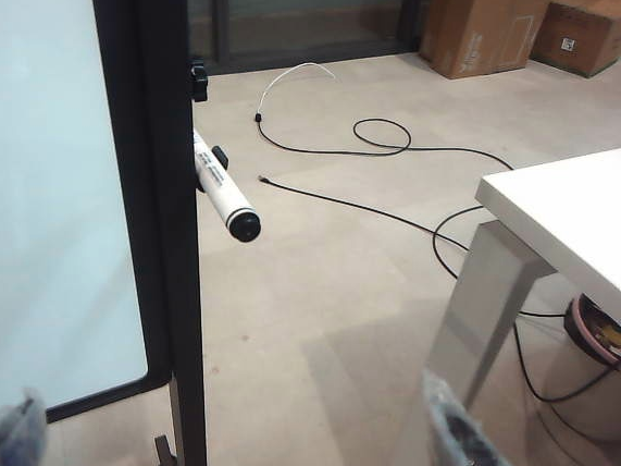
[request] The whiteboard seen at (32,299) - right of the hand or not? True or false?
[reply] false
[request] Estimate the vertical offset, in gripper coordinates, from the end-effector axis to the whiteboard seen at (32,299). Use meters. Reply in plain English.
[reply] The up/down offset of the whiteboard seen at (32,299) from the tool axis, in the tool frame, is 0.102 meters down.
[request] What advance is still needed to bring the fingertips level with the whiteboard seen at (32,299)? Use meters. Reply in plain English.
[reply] To be level with the whiteboard seen at (32,299), the gripper must still advance 0.143 meters.
